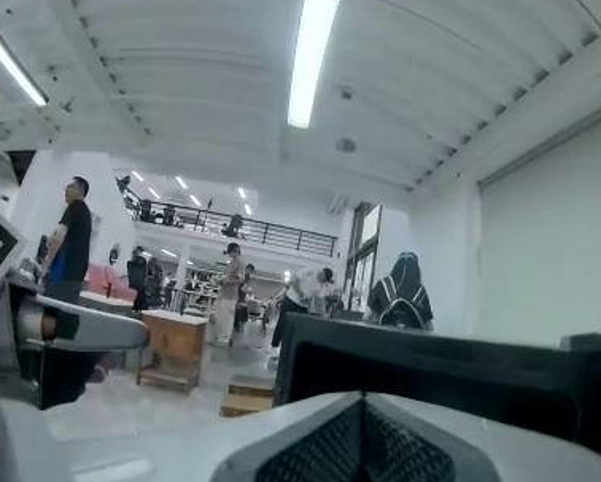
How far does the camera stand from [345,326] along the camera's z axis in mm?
253

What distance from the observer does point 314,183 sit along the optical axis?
3197mm

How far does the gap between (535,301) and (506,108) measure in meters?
1.669

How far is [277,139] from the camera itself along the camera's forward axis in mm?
2700

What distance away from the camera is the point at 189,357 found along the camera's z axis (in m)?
2.272

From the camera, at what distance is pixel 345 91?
6.477ft

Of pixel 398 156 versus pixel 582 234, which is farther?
pixel 398 156

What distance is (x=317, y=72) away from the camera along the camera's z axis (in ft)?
4.925

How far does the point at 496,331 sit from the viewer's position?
146.2cm

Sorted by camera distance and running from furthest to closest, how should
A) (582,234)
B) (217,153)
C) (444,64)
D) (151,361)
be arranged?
1. (217,153)
2. (151,361)
3. (444,64)
4. (582,234)

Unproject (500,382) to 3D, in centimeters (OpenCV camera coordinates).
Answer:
(15.2, 11.0, 12.3)

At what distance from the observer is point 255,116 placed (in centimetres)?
257.4

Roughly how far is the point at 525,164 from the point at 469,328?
1591 millimetres

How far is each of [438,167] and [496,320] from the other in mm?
1868

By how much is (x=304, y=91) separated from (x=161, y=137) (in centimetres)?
247.0

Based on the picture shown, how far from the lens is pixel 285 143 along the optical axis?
2.939m

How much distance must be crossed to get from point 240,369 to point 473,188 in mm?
3329

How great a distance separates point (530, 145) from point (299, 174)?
259.8 centimetres

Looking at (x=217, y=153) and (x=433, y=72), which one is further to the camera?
(x=217, y=153)

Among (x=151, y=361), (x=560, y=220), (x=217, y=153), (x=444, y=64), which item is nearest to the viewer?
(x=560, y=220)

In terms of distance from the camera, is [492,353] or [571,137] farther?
[571,137]

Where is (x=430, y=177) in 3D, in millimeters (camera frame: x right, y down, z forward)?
(1563, -846, 2680)

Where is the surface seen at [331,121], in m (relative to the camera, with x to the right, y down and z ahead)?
(0.271, -1.229, 2.383)
